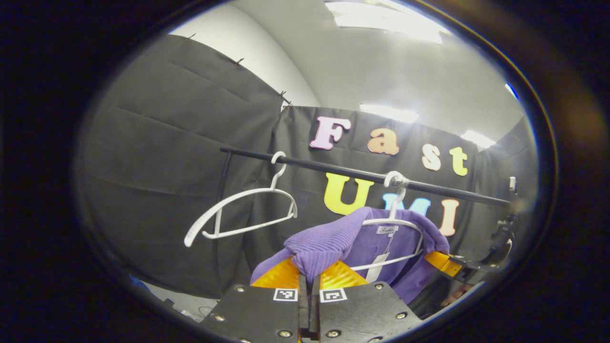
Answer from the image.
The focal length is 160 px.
Input: Tell me the distance from the viewpoint to the surface at (259,165). Answer in centimetres.
Output: It's roughly 112.4 centimeters from the lens.
Input: Which is the more faraway one, the surface at (278,278) or the surface at (334,198)?
Output: It would be the surface at (334,198).
Input: I want to know how far the surface at (373,130) is from the surface at (399,89). Answer in centimetres.
Output: 193.9 centimeters
